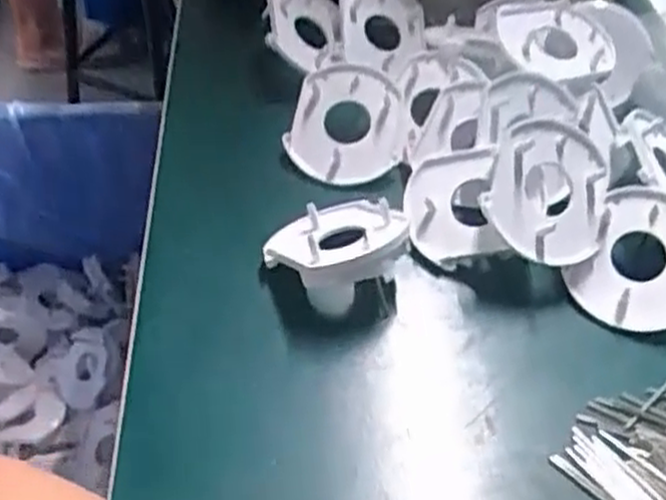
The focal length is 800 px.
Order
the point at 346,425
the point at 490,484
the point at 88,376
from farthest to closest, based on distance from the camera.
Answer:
1. the point at 88,376
2. the point at 346,425
3. the point at 490,484

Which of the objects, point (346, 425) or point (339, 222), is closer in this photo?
point (346, 425)

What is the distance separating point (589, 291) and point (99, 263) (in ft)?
1.821

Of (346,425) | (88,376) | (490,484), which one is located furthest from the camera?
(88,376)

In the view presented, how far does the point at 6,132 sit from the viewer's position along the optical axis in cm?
71.1

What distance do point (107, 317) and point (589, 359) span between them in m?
0.552

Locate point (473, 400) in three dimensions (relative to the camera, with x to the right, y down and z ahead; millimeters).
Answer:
(60, 64, 337)

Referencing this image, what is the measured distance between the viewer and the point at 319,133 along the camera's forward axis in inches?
17.65

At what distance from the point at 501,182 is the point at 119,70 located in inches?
47.65

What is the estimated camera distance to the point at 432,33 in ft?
1.644

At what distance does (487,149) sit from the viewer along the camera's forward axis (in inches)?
15.76

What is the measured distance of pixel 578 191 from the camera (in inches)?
15.43

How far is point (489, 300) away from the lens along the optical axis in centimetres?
38.9

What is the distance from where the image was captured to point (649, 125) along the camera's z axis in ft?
1.386

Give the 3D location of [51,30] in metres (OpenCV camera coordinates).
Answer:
(-0.528, -0.412, 1.514)

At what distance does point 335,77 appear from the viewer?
43.8 centimetres

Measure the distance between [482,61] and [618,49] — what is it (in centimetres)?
8.3

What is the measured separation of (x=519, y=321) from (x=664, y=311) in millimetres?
67

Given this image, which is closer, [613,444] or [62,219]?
[613,444]

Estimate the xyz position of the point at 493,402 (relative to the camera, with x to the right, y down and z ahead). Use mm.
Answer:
(69, 65, 338)

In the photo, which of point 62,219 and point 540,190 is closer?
point 540,190

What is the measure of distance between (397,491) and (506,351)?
3.47 inches

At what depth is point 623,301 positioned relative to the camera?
14.56 inches
